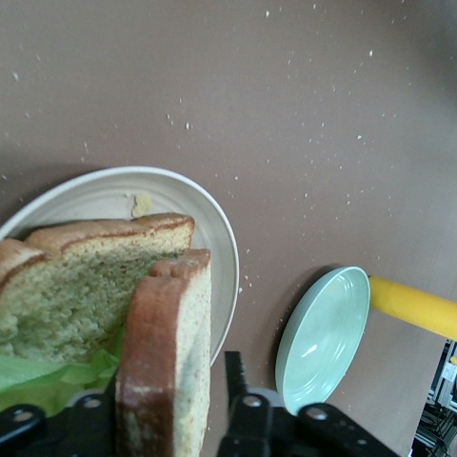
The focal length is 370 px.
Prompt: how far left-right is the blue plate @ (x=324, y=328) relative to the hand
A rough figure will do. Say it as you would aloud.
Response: right by one hundred sixty-six millimetres

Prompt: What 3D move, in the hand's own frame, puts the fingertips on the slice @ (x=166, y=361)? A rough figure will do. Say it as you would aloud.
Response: left by three millimetres; up by twenty-four millimetres; back by forty-two millimetres

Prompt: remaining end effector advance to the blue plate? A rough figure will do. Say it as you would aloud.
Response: three hundred sixteen millimetres

